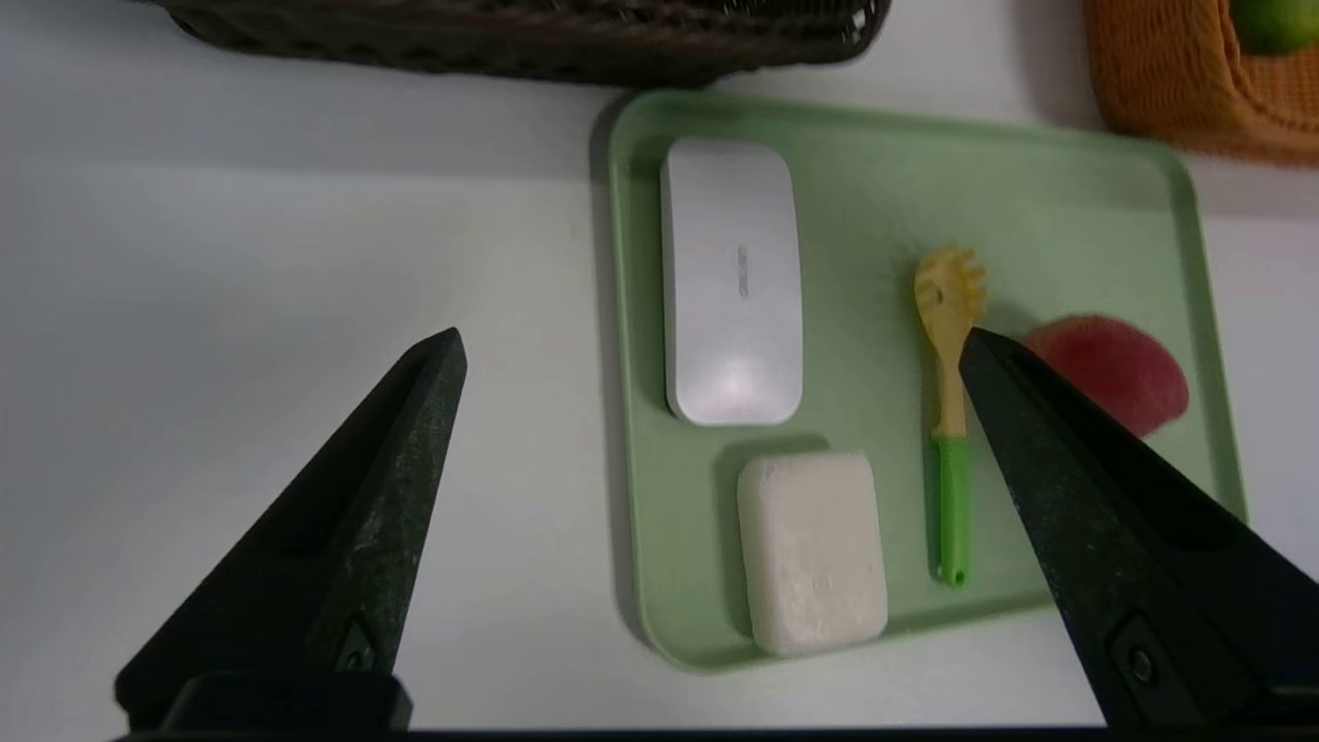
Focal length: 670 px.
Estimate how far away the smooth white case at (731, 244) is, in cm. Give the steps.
Real size ≈ 12.8 cm
Edges: (729, 140), (736, 424)
Apparent size = √((736 - 729)² + (424 - 140)²) = 284 px
Depth = focal length · real size / apparent size = 670 · 12.8 / 284 = 30.2 cm
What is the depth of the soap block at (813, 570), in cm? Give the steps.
Real size ≈ 8.5 cm
Edges: (801, 454), (823, 651)
Apparent size = √((823 - 801)² + (651 - 454)²) = 198 px
Depth = focal length · real size / apparent size = 670 · 8.5 / 198 = 28.8 cm
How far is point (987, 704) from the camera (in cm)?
33.8
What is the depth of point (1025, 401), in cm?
10.0
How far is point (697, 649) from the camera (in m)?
0.29
